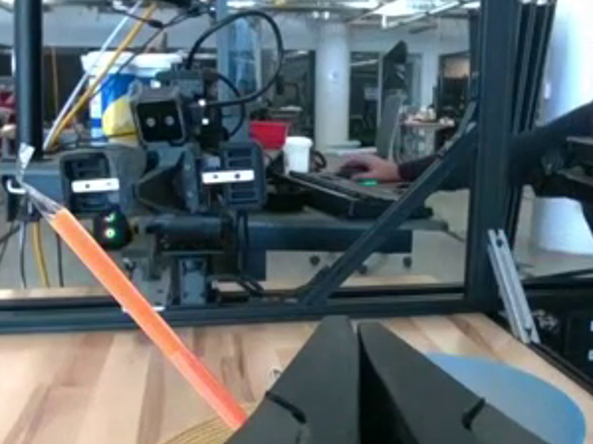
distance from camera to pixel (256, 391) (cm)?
45.3
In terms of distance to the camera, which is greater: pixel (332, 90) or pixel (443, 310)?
pixel (332, 90)
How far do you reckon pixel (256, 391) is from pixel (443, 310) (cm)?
24.7
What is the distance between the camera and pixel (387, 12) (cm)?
376.2
